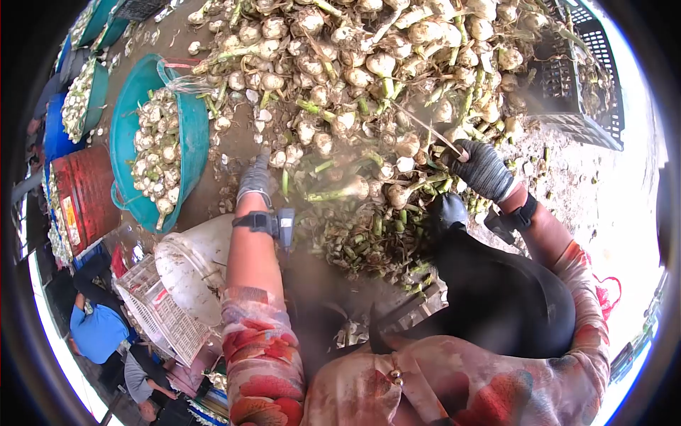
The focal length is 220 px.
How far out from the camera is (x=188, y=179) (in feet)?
1.481

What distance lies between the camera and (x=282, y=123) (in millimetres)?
487

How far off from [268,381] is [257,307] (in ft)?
0.370

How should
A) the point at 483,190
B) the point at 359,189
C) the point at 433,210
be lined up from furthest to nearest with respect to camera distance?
1. the point at 433,210
2. the point at 359,189
3. the point at 483,190

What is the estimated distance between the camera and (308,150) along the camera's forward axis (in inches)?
19.64

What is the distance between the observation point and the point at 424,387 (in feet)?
0.488

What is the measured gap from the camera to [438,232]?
1.601 ft

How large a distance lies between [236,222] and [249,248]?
0.055 metres

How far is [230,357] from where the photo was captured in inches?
8.38

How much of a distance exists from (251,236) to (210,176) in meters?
0.405

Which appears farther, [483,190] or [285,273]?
[285,273]

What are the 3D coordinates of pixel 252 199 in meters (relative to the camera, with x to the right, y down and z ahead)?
(-0.149, -0.029, 0.342)

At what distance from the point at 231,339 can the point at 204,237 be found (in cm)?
31.9

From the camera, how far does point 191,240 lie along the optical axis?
0.417m

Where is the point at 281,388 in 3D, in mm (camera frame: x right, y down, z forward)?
(-66, 187, 177)

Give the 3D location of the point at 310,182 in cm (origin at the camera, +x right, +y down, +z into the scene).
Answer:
(-7.9, -8.6, 52.9)

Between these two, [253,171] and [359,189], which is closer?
[253,171]

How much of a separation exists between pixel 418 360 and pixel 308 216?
42.2cm

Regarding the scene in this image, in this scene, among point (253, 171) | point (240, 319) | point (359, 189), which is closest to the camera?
point (240, 319)

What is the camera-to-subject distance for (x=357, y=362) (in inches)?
8.50

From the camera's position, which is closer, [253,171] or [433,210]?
[253,171]

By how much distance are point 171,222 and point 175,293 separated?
0.215 metres

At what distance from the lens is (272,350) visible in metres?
0.230
